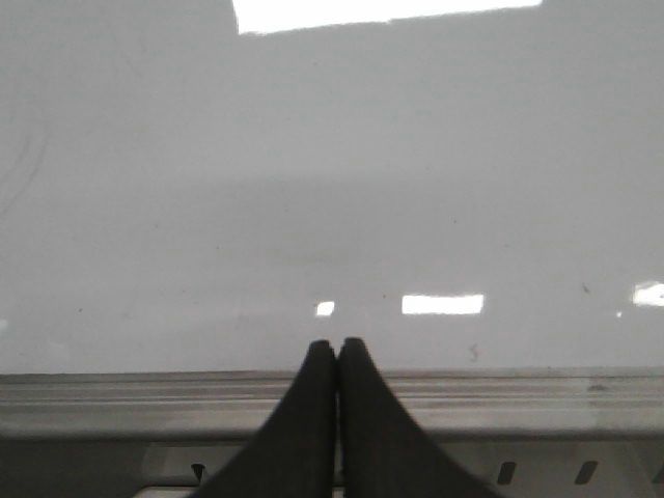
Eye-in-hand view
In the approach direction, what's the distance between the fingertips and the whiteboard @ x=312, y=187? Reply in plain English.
That'd be 6.5cm.
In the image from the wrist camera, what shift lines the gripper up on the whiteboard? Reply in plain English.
Adjust 0.8cm to the left and 2.8cm up.
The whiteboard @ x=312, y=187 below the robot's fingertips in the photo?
No.
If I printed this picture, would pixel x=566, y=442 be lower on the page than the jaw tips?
Yes.
